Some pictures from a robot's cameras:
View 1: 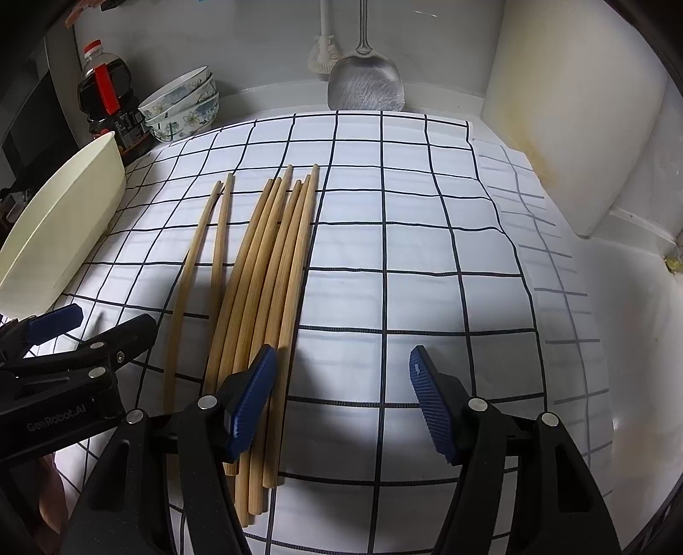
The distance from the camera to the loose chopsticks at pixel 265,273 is 15 cm.
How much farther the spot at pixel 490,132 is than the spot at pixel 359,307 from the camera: 15 cm.
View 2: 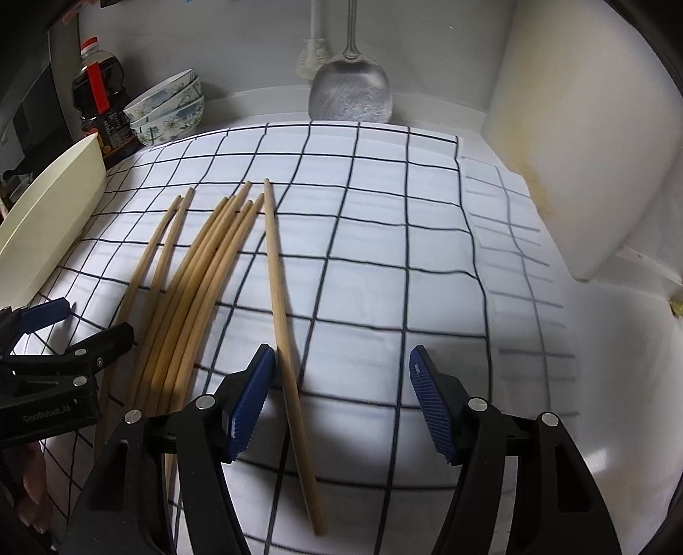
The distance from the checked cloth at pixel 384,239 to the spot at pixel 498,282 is 8 cm.
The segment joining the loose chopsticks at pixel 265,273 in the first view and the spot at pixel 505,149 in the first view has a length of 28 cm.
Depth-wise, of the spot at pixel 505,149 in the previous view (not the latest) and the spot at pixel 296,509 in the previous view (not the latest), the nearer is the spot at pixel 296,509 in the previous view (not the latest).
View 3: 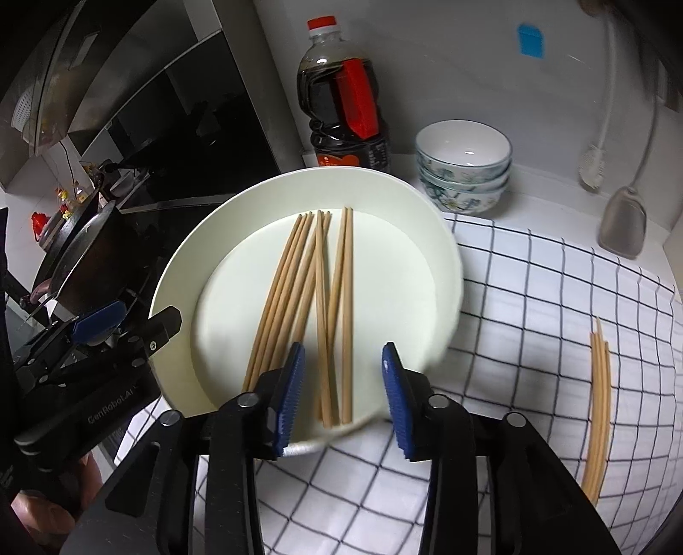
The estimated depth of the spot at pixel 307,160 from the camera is 42 cm.
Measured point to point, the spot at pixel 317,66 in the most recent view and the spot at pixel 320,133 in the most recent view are 9 cm apart.
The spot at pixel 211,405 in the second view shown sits 7 cm from the camera.
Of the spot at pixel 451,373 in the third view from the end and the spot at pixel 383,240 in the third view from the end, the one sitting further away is the spot at pixel 383,240 in the third view from the end.
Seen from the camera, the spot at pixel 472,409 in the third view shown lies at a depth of 19 cm.
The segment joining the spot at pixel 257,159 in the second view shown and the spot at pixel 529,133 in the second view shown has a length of 29 cm.
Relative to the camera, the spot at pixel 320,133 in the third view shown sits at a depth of 27 cm.
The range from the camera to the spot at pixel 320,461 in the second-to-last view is 10 cm.
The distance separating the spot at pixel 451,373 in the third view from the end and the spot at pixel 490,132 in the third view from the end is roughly 37 cm.
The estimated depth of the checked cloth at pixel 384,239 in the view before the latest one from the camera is 16 cm.
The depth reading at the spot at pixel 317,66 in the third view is 21 cm.
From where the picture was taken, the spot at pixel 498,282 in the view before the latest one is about 15 cm away.
